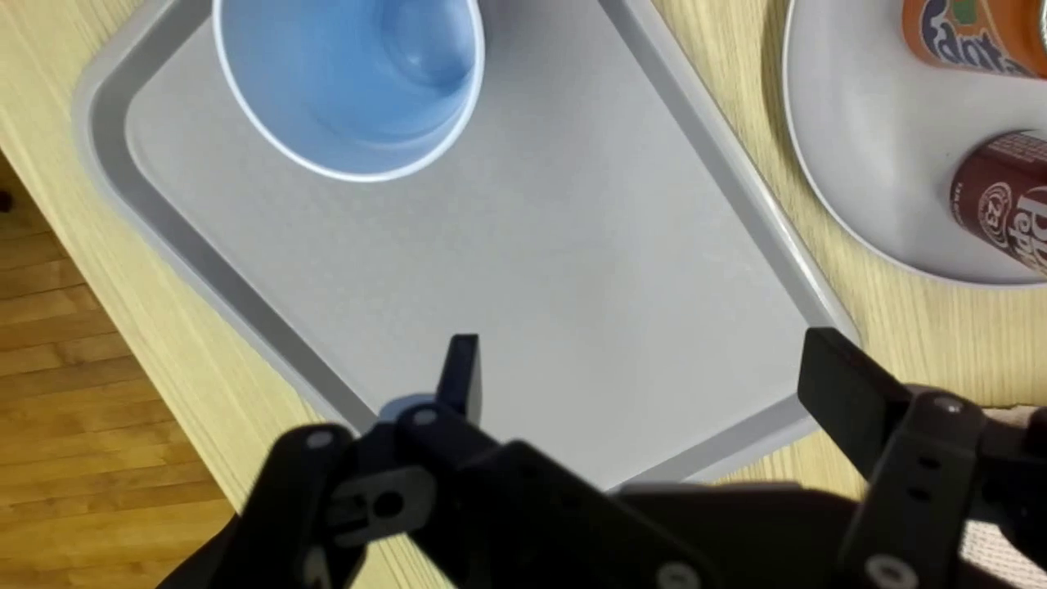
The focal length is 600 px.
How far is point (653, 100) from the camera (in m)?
0.311
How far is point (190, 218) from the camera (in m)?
0.361
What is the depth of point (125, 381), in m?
1.334
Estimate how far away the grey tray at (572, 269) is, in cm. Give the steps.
Physical span ≈ 36.9 cm
Edges: (155, 244), (802, 244)
Span in the image = 802 - 155 = 647 px
Distance = focal length · physical span / span in the image = 600 · 36.9 / 647 = 34.2 cm
